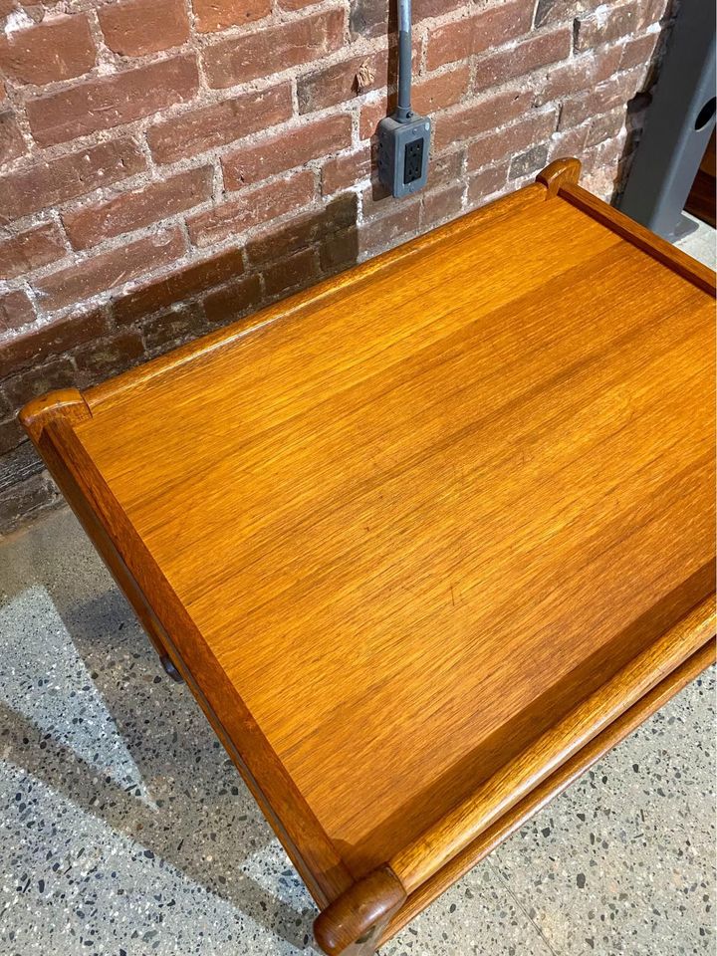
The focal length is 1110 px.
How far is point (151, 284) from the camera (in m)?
1.419
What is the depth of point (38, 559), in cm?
155.7
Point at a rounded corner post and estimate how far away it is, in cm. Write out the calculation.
Pixel: (53, 409)
Opposite edges: (20, 422), (85, 399)
Span in the image = sqrt((85 - 20)**2 + (422 - 399)**2) = 69 px
Real span ~ 6.9 cm
Distance from the camera = focal length * real span / span in the image = 1110 * 6.9 / 69 = 111.0 cm
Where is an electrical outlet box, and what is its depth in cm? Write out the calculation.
Pixel: (403, 154)
Opposite edges: (401, 195), (405, 122)
Span in the image = sqrt((405 - 401)**2 + (195 - 122)**2) = 73 px
Real span ~ 9.8 cm
Distance from the camera = focal length * real span / span in the image = 1110 * 9.8 / 73 = 149.0 cm
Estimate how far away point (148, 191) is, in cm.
132.1
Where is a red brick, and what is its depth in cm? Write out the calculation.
Pixel: (113, 101)
Opposite edges: (31, 126), (196, 73)
Span in the image = sqrt((196 - 31)**2 + (126 - 73)**2) = 173 px
Real span ~ 19.0 cm
Distance from the camera = focal length * real span / span in the image = 1110 * 19.0 / 173 = 121.9 cm
